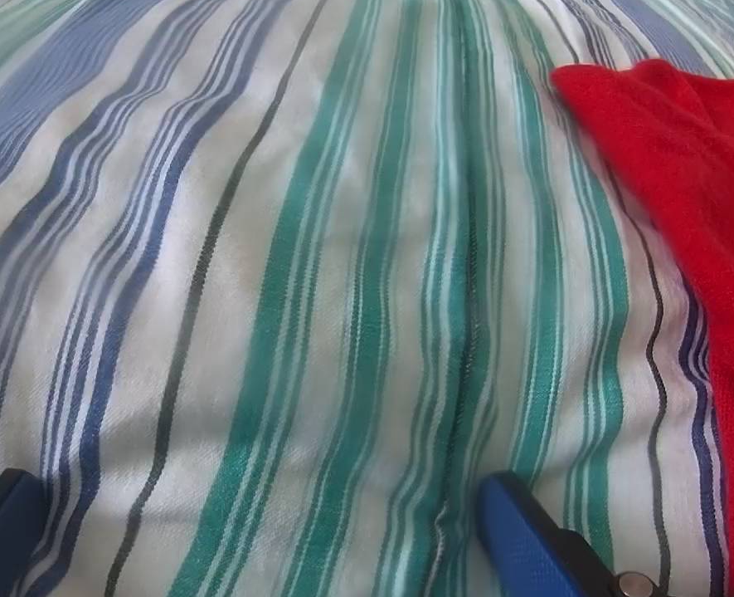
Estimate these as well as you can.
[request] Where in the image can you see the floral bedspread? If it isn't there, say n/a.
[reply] n/a
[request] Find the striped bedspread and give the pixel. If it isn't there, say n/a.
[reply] 181,277
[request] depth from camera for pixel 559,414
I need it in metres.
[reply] The camera is 0.095 m from pixel 559,414.
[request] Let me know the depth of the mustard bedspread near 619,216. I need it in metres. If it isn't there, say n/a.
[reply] n/a
